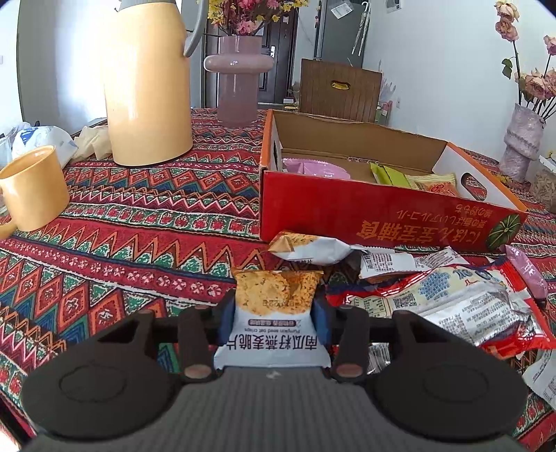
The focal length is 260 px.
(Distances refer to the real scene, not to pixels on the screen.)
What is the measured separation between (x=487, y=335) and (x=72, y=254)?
324 mm

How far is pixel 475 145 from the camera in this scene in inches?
34.81

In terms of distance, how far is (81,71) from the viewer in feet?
6.729

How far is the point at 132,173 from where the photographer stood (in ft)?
1.065

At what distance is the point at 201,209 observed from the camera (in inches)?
10.38

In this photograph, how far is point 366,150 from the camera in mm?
397

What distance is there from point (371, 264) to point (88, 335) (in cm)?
20.4

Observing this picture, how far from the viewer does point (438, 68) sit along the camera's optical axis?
109.1 centimetres

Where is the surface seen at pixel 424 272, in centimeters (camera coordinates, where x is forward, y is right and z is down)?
(15.3, 10.1, 2.8)

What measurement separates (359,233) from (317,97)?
3.620 feet

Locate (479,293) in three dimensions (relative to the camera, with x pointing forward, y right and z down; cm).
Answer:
(11.3, 11.8, 3.6)

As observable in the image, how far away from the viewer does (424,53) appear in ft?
3.957

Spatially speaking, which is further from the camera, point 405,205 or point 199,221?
point 199,221

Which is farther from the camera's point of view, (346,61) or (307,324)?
(346,61)

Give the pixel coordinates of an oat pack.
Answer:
(274,306)

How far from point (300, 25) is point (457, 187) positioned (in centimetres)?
474.4

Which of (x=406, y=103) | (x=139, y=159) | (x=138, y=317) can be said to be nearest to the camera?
(x=138, y=317)

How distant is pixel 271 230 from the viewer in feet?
0.727
